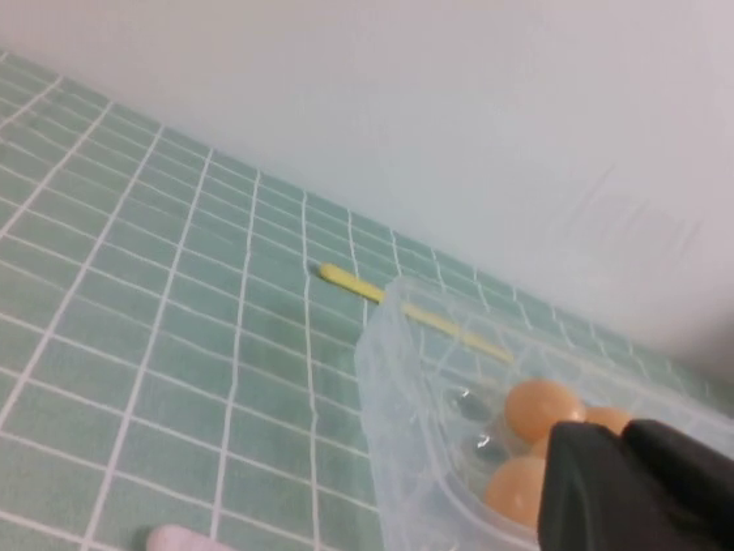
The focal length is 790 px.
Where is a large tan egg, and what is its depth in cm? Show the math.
Pixel: (538, 404)
Opposite edges: (507, 422), (571, 393)
Size in pixels = √((571 - 507)² + (422 - 393)²) = 70 px
Real size ≈ 4.7 cm
Depth = focal length · real size / size in pixels = 790 · 4.7 / 70 = 53.0 cm
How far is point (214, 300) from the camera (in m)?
0.526
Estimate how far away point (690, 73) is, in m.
0.759
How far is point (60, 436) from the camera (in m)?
0.352
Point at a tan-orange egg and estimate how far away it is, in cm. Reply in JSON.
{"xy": [515, 488], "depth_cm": 41.9}
